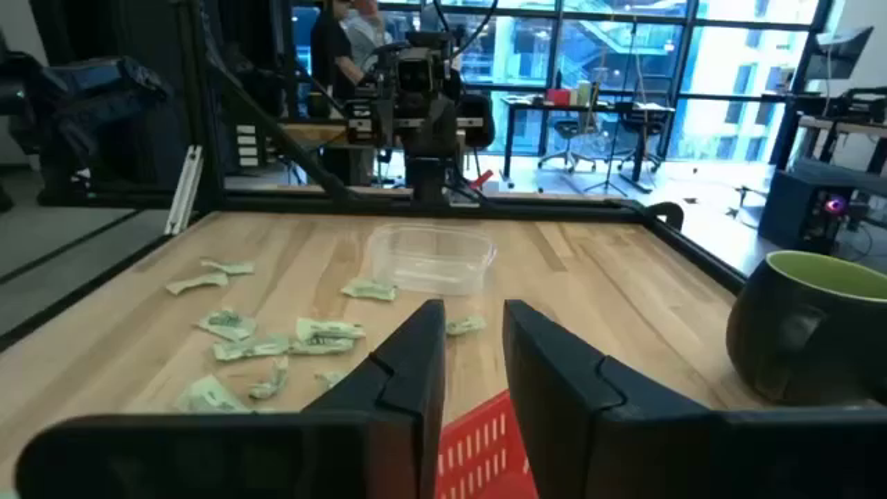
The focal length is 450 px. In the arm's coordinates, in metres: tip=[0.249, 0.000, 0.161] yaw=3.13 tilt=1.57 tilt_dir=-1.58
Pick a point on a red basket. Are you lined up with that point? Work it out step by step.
Red basket: at (481, 458)
Going straight down, the gripper lands: below the picture
Offset right in the picture ≈ 0.014 m
Offset up in the picture ≈ 0.103 m
Picture right, in the arm's axes = (cos(yaw), sin(yaw)) = (cos(3.13), sin(3.13)) = (-1.000, 0.012)
Picture up, in the arm's axes = (-sin(yaw), cos(yaw)) = (-0.012, -1.000)
Move = offset right · picture right + offset up · picture up = 0.014 · (-1.000, 0.012) + 0.103 · (-0.012, -1.000) = (-0.015, -0.103) m
Goal = tip + move = (0.249, 0.000) + (-0.015, -0.103) = (0.234, -0.103) m
Distance to move = √((-0.015)² + (-0.103)²) = 0.104 m
Lined up (within 0.02 m)? 0.104 ≥ 0.02, so no
